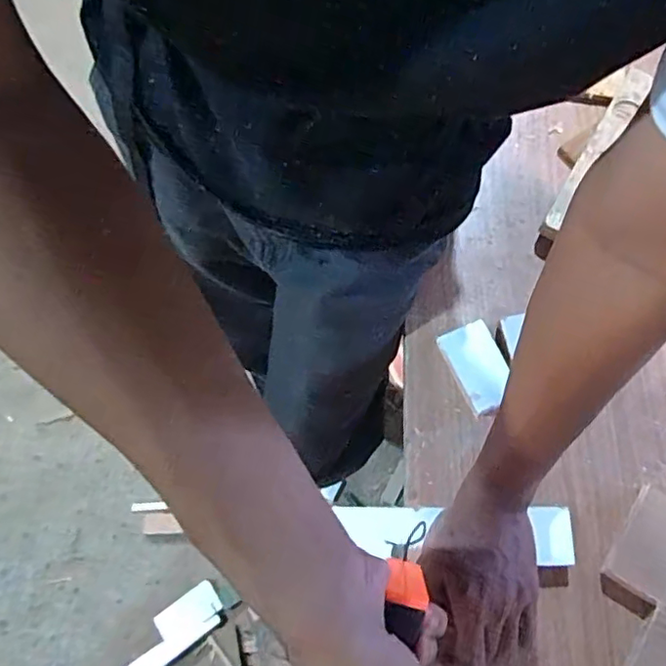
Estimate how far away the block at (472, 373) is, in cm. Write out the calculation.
Edge pixels: (454, 329), (495, 411)
Physical size ≈ 8.5 cm
Size in pixels = √((495 - 454)² + (411 - 329)²) = 92 px
Focal length ≈ 600 px
Distance from the camera = focal length · physical size / size in pixels = 600 · 8.5 / 92 = 55.4 cm
